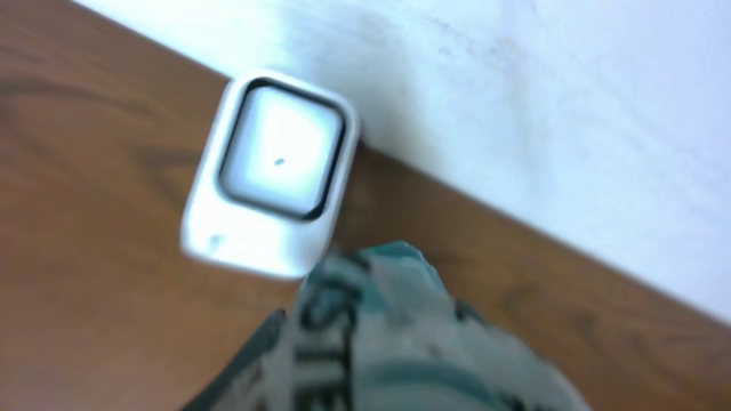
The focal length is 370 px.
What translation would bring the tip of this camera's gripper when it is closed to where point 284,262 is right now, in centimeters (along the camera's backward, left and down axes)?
(-14.5, 5.0, 0.3)

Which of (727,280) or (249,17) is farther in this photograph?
(727,280)

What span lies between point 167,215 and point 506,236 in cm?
31.0

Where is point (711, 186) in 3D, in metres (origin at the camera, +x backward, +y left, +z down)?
(-0.297, -0.282, -0.014)

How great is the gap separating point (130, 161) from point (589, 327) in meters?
0.444

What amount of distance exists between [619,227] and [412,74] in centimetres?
26.0

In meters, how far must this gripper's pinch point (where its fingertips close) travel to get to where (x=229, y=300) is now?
0.201

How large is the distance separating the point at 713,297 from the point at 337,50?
0.491 metres

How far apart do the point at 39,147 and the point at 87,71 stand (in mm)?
75

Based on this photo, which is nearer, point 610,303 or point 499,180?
point 499,180

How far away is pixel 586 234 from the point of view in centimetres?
38.5

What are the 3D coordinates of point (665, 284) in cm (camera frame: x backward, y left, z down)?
(-41.9, -34.7, 9.3)

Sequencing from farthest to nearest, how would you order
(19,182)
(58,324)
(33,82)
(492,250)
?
(492,250), (33,82), (19,182), (58,324)

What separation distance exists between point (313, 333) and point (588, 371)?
38.9 cm

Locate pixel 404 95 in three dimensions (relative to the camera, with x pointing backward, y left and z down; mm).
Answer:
(-296, -34, -87)

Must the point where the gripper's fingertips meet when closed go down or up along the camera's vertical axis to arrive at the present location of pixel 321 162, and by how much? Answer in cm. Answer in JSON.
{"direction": "up", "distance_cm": 6.2}

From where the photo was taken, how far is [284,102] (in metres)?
0.241

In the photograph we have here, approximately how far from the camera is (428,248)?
340 millimetres

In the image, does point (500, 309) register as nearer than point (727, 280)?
Yes

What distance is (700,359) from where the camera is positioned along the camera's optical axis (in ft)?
1.328

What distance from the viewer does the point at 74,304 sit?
23.6 cm

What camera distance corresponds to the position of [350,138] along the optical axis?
25.2 centimetres

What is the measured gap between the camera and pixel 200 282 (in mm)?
266

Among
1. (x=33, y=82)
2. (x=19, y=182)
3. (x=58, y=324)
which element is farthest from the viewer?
(x=33, y=82)

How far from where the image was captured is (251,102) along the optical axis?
23.6 centimetres

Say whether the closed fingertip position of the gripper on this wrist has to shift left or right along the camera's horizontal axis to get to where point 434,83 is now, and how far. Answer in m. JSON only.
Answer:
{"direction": "right", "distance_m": 0.055}

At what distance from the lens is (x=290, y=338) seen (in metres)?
0.074
